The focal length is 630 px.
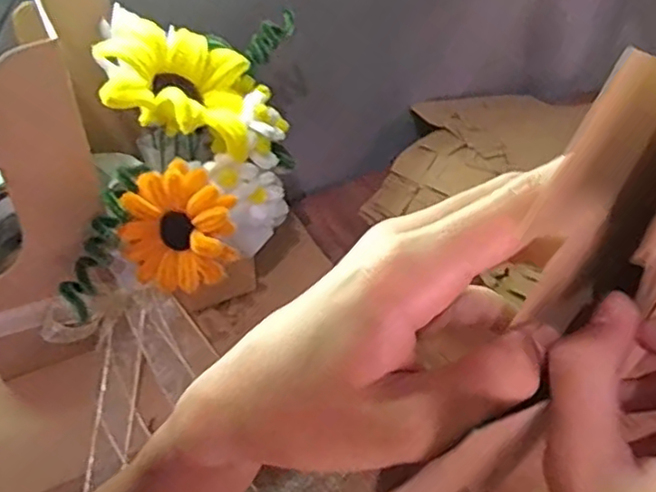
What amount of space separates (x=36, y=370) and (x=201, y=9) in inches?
11.74

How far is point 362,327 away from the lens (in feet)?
0.57

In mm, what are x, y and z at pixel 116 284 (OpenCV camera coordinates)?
(-140, 26, 434)

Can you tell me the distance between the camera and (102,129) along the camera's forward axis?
1.619ft

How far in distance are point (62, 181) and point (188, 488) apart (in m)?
0.20

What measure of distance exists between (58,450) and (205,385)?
263 mm

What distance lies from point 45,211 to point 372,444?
27.3 cm

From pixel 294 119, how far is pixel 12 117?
1.114 ft

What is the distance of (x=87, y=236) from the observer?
15.62 inches

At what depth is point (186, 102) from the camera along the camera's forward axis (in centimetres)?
36.7

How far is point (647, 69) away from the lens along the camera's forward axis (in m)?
0.13

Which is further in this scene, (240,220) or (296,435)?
(240,220)

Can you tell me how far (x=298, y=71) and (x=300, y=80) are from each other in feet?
0.04

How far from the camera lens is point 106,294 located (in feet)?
1.40

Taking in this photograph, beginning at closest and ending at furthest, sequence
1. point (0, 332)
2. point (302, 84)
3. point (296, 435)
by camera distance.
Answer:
point (296, 435), point (0, 332), point (302, 84)

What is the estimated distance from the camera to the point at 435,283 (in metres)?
0.17

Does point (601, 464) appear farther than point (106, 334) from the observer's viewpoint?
No

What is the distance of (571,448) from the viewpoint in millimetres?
163

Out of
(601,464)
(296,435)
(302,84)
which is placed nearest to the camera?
(601,464)

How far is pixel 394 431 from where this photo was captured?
0.564ft

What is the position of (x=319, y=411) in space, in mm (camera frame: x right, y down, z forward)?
(-2, 48, 180)

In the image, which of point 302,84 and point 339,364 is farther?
point 302,84

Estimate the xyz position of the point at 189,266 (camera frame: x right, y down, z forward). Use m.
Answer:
(-0.081, 0.013, 0.382)
